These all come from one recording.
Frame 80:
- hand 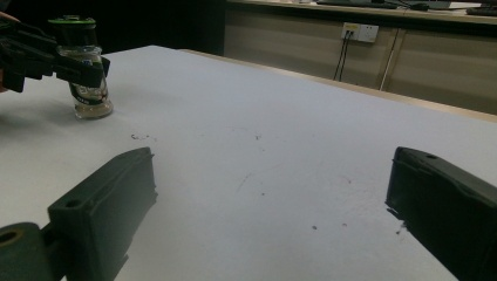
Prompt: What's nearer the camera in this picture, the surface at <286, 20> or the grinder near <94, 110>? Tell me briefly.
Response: The grinder near <94, 110>, by the look of it.

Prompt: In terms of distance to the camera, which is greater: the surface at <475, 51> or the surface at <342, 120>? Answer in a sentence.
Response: It's the surface at <475, 51>.

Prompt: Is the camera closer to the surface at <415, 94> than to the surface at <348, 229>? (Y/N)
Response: N

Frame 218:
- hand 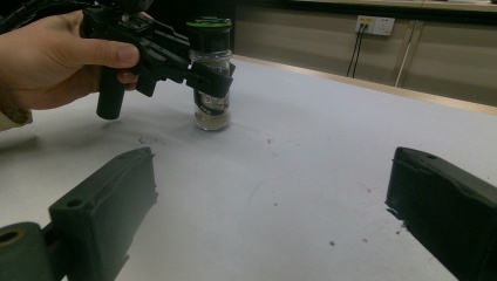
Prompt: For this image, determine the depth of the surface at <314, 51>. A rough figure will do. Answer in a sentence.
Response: I'd estimate 146cm.

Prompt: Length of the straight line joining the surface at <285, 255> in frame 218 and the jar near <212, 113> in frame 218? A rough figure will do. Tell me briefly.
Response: ~16cm

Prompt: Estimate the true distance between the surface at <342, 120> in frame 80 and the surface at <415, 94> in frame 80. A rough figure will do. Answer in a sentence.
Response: They're about 125cm apart.

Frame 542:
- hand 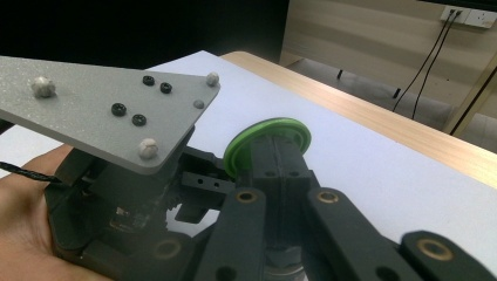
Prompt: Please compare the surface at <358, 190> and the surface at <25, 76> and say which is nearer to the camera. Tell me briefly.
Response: The surface at <25, 76>, by the look of it.

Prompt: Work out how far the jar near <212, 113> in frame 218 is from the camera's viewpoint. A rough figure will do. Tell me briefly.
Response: About 26cm.

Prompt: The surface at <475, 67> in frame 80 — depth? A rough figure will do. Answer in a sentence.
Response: It's roughly 113cm from the lens.

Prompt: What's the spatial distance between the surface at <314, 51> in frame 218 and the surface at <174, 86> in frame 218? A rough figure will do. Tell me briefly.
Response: Somewhere around 126cm.

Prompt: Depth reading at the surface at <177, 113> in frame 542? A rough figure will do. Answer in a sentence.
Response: Its depth is about 8cm.

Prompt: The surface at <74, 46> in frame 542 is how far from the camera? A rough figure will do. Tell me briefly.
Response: 61cm.

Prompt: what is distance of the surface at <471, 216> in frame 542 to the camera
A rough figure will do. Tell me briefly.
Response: About 23cm from the camera.

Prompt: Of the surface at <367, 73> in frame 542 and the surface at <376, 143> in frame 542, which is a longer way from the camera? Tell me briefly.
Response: Probably the surface at <367, 73> in frame 542.

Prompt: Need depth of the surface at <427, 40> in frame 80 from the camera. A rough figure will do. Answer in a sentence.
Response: It's 119cm away.

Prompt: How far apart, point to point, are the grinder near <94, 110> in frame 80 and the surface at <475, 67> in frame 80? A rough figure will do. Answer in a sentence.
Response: They're about 149cm apart.

